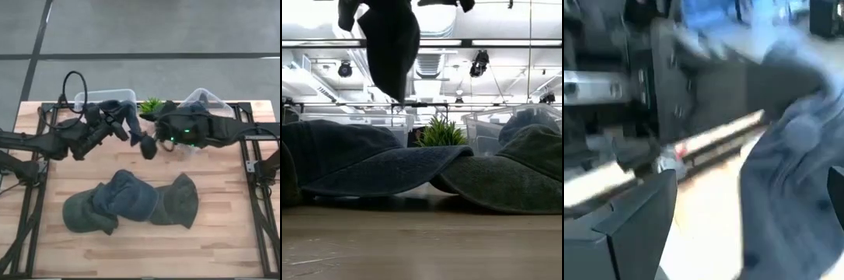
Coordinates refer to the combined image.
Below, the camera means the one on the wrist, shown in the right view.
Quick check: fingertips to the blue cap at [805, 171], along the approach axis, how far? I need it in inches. 1.1 in
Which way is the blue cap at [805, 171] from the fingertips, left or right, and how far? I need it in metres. right by 0.029 m
